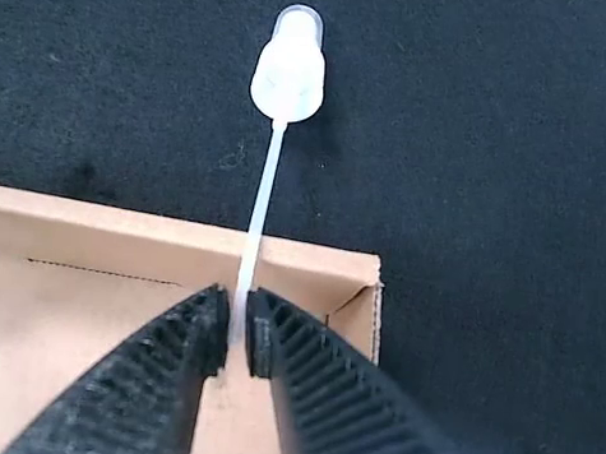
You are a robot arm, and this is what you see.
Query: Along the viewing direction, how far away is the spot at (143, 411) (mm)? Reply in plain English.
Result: The distance from the camera to the spot at (143, 411) is 96 mm.
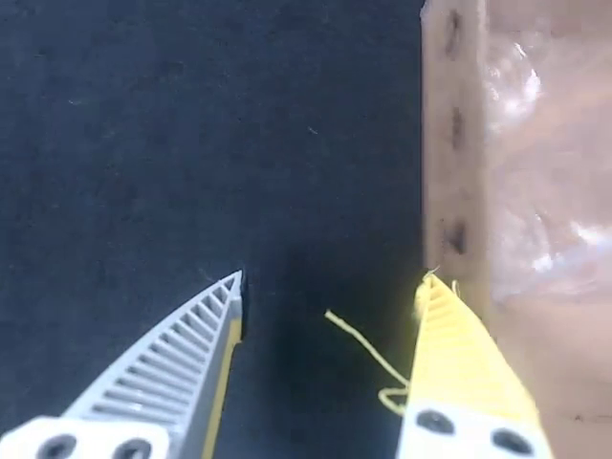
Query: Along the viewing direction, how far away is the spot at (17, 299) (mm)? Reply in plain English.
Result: The distance from the camera to the spot at (17, 299) is 157 mm.
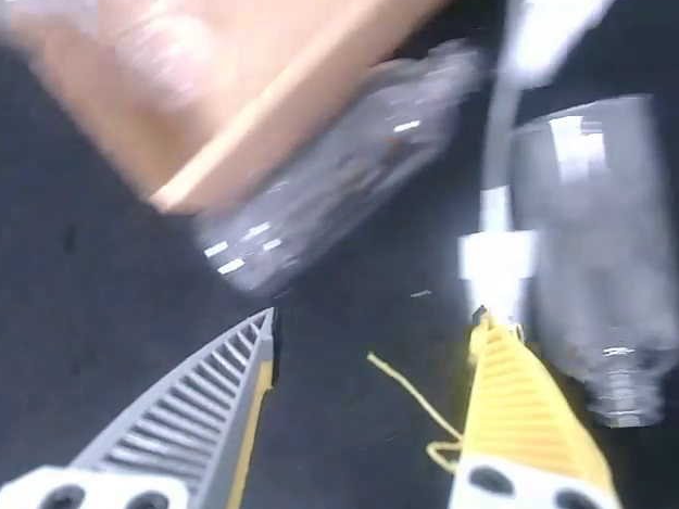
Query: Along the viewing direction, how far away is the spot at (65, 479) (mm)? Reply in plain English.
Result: The distance from the camera to the spot at (65, 479) is 72 mm.
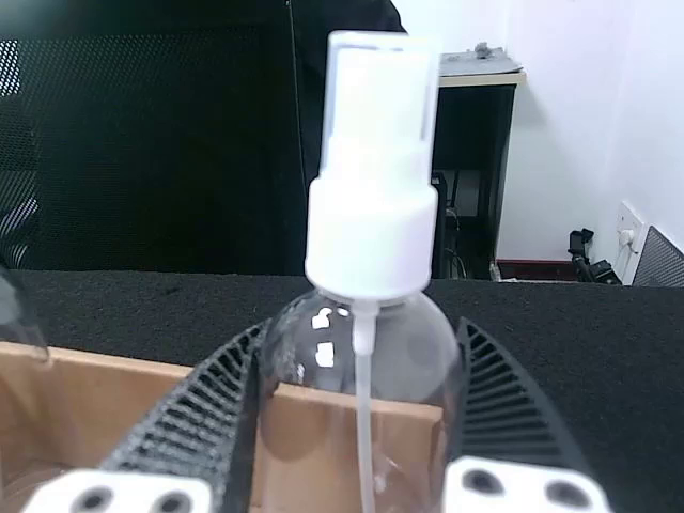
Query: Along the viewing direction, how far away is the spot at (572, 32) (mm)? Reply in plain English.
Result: The distance from the camera to the spot at (572, 32) is 1319 mm.
